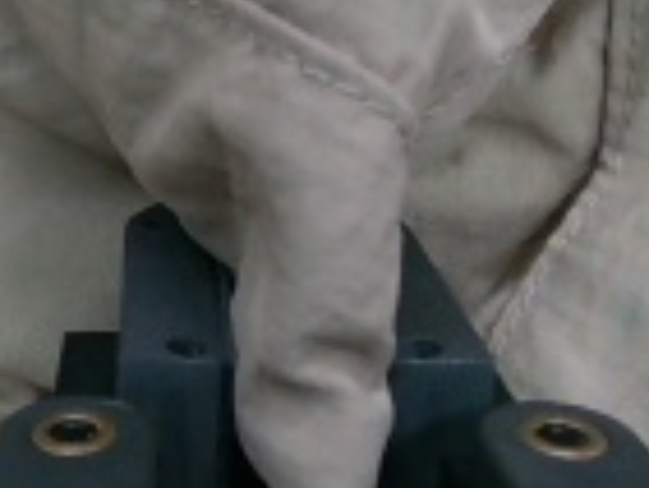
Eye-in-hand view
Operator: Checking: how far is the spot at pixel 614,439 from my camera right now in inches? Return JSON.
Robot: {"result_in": 2.9}
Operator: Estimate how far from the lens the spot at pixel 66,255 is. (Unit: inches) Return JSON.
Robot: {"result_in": 3.9}
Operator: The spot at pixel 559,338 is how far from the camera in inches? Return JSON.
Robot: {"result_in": 4.6}
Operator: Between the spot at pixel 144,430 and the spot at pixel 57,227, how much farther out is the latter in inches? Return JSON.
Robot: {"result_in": 1.1}
